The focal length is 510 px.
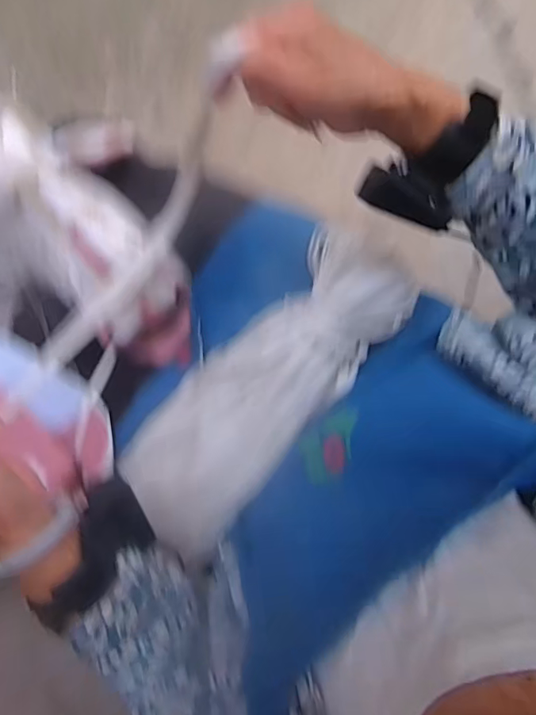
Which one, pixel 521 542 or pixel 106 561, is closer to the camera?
pixel 521 542

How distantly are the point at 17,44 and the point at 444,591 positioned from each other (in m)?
1.061

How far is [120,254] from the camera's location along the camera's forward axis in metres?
0.493

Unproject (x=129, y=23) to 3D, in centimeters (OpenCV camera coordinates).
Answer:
(-24.0, -57.9, 88.6)

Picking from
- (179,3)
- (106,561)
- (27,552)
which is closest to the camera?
(27,552)

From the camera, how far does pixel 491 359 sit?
1.100ft

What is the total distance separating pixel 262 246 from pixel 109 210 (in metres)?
0.160

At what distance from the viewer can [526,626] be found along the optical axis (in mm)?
195

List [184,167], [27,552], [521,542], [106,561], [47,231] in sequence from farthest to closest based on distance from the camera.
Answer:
[47,231] > [184,167] > [106,561] > [27,552] > [521,542]

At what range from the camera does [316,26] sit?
318 mm

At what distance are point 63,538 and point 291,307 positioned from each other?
10.79 inches

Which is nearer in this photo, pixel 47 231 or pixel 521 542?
pixel 521 542

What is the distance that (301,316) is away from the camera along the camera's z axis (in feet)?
1.553

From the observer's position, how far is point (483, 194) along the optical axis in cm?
34.0

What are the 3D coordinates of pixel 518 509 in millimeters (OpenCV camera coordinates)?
(115, 70, 234)

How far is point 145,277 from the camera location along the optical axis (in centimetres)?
49.1

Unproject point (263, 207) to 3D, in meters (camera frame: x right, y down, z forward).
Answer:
(-0.005, -0.158, 0.539)

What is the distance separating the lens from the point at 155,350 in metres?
0.560

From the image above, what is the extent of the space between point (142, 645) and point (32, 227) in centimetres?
38.6

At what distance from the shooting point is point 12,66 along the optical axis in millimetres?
896

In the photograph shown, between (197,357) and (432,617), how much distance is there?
372 millimetres

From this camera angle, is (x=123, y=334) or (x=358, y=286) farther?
(x=123, y=334)

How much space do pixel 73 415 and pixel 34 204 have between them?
20.9 centimetres
